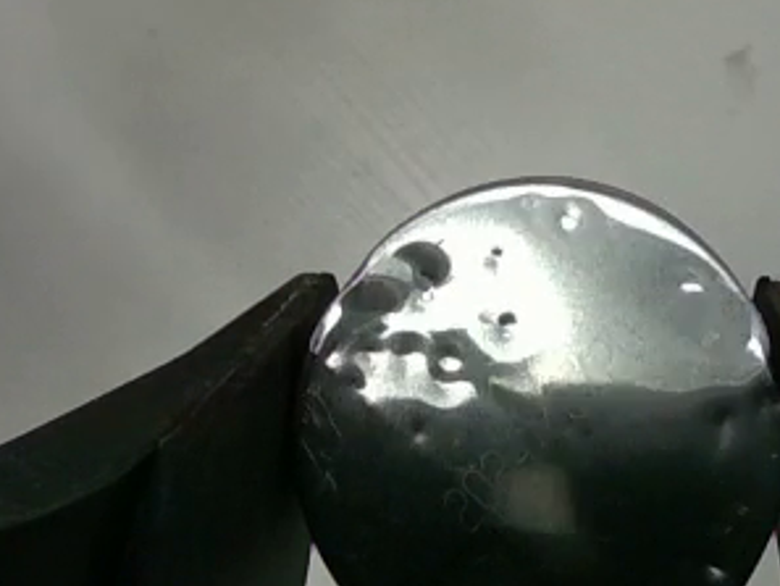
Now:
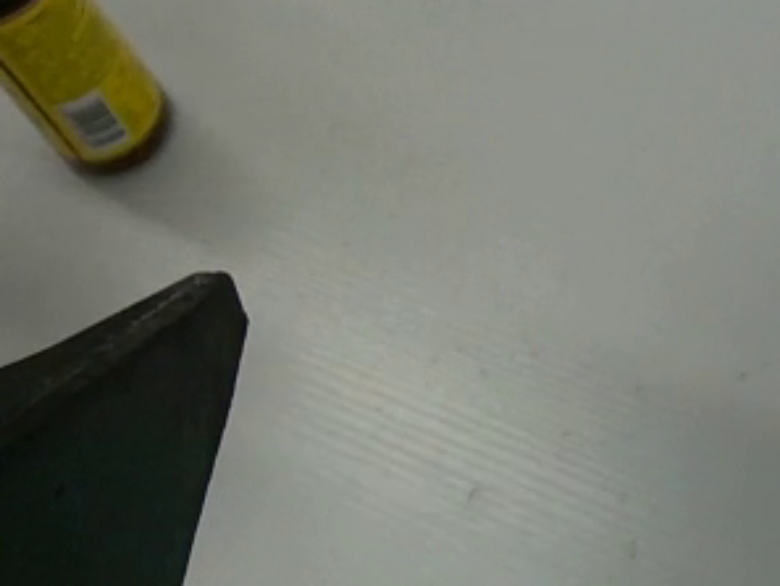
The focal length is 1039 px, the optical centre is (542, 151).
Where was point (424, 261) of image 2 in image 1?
hidden
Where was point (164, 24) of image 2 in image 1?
hidden
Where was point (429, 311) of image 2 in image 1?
out of view
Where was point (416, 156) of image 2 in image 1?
hidden
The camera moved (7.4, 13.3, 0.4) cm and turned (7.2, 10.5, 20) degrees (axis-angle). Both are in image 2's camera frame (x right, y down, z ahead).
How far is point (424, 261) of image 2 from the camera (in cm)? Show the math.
Same point in image 1: hidden, so can't triangulate
Depth by eye: about 36.7 cm
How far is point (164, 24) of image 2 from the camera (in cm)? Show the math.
Same point in image 1: hidden, so can't triangulate
Depth by eye: about 41.1 cm
